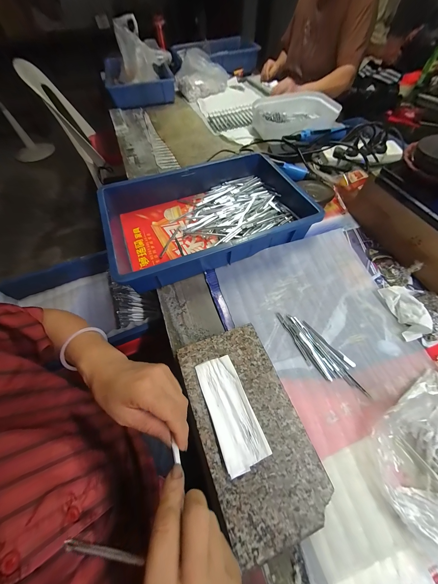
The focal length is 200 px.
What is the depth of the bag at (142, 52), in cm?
91.1
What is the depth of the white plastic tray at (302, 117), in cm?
69.0
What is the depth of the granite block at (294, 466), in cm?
27.9
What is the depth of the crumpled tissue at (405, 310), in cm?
35.1
